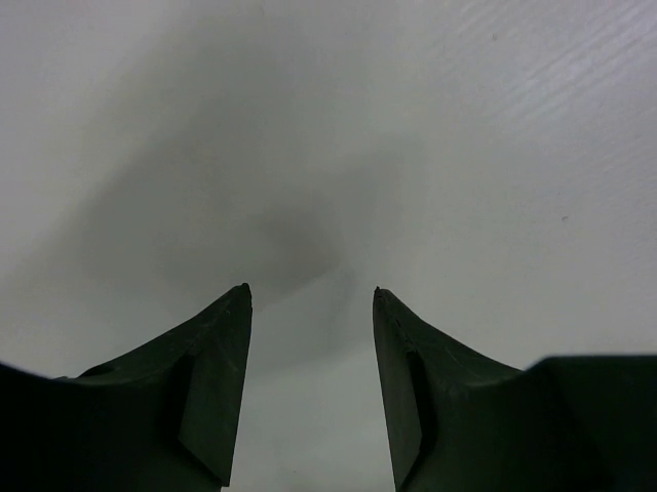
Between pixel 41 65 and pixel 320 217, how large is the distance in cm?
10.3

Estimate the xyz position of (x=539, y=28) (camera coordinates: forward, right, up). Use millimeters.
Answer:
(118, 62, 65)

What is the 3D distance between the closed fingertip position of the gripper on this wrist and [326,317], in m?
0.03

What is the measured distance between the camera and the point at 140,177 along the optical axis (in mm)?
146

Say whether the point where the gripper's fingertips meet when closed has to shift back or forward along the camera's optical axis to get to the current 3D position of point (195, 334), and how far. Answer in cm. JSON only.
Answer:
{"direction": "back", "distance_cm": 5.3}

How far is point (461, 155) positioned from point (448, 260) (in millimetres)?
46

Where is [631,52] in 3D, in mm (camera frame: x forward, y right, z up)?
(121, 91, 59)

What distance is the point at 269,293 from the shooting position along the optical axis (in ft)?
0.56

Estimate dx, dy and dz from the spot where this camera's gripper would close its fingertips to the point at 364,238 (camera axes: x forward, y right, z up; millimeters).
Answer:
(9, 20, 22)

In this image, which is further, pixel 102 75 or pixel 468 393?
pixel 102 75

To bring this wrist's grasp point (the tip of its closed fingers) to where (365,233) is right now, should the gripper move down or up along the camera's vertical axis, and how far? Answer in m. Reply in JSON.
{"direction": "up", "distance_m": 0.024}

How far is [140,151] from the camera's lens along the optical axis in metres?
0.14

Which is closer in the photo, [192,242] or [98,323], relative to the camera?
[192,242]

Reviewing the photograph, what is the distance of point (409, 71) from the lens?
0.411 ft

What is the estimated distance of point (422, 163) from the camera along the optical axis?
5.62 inches

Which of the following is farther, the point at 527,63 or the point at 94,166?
the point at 94,166

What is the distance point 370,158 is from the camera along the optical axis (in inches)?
5.61

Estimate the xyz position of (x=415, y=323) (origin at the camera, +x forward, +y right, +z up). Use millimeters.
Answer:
(104, 21, -20)

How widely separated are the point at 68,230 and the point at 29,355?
88 mm

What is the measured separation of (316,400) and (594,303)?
0.14 meters

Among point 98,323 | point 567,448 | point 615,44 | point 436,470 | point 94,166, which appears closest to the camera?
point 567,448

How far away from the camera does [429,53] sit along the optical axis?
0.402 feet

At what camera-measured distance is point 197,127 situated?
5.37 inches

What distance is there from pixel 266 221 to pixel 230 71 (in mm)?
54

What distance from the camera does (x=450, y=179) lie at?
0.15 meters

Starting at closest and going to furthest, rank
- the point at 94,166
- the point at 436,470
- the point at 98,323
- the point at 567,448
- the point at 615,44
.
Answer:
the point at 567,448 < the point at 436,470 < the point at 615,44 < the point at 94,166 < the point at 98,323

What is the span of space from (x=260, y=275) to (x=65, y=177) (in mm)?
81
